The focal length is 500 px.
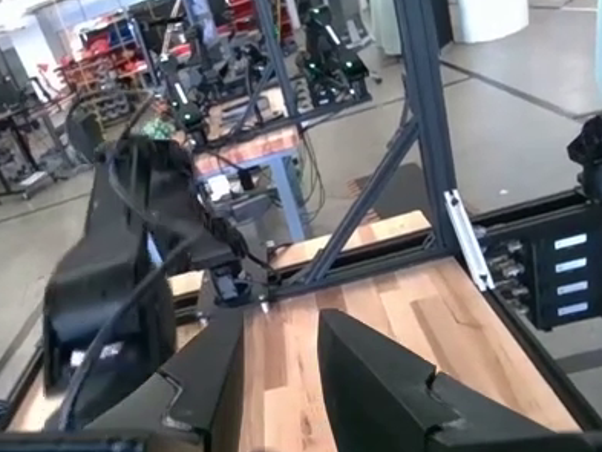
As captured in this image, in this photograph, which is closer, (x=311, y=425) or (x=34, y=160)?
(x=311, y=425)

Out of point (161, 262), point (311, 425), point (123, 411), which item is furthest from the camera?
point (311, 425)

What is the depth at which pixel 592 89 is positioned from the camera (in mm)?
3827

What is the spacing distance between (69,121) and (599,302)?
574.6 cm

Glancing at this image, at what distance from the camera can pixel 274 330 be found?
76.0cm

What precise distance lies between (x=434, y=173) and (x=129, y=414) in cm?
74.0

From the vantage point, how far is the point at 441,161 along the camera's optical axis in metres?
0.75

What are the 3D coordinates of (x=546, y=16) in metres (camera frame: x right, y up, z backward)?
(2.690, 2.319, -5.917)

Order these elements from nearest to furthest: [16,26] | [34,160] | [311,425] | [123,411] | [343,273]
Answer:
[123,411], [311,425], [343,273], [16,26], [34,160]

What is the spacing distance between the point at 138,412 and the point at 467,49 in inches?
251.79

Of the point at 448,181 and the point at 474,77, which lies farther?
the point at 474,77

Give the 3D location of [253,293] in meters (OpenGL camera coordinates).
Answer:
(-0.081, -0.113, -0.825)

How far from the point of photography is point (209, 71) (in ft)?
8.04

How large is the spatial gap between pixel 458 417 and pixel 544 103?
169.78 inches

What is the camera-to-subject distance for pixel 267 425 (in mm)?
592

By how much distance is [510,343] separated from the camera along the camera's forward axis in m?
0.62

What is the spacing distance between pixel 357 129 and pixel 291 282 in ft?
12.03

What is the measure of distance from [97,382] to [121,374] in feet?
0.05

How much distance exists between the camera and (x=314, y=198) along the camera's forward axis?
128.61 inches

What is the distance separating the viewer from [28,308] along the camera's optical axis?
10.155ft

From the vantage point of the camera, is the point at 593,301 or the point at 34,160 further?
the point at 34,160

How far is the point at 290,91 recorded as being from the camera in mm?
1973

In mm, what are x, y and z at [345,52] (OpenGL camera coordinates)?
(178, 719, -2133)
